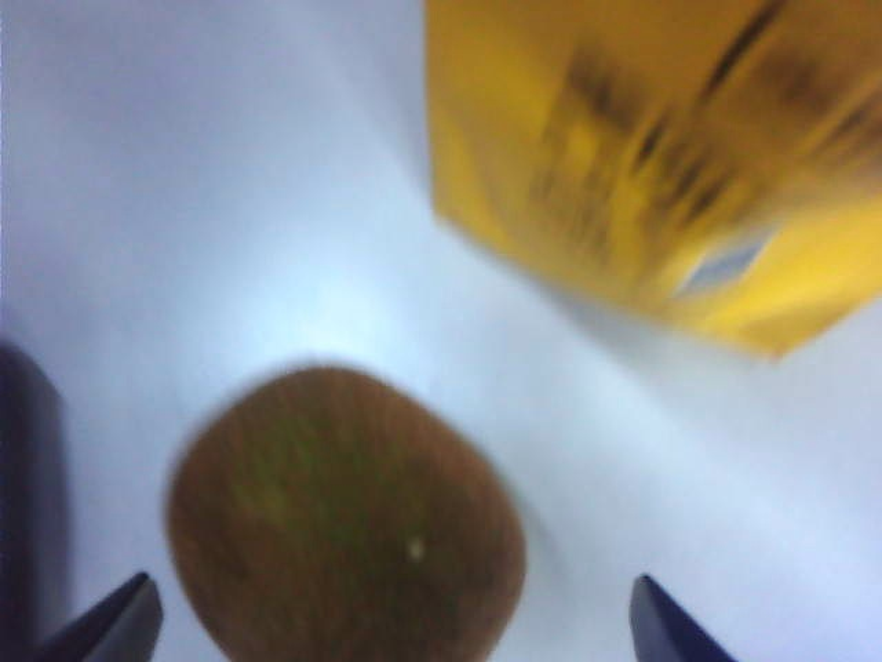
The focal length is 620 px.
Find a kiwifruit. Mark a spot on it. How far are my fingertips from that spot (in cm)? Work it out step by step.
Where the fingertips would meet: pixel (391, 583), depth ≈ 9.5 cm
Kiwifruit: pixel (341, 531), depth ≈ 10.8 cm
Forward = object depth − fingertip depth = 10.8 − 9.5 = 1.3 cm
Right of the fingertips ≈ -1.0 cm
Down from the fingertips ≈ -0.4 cm
Total distance = √(forward² + right² + down²) = √(1.3² + (-1.0)² + (-0.4)²) = 1.7 cm
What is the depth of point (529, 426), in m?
0.154
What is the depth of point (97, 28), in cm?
17.9
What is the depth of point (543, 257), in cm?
13.5
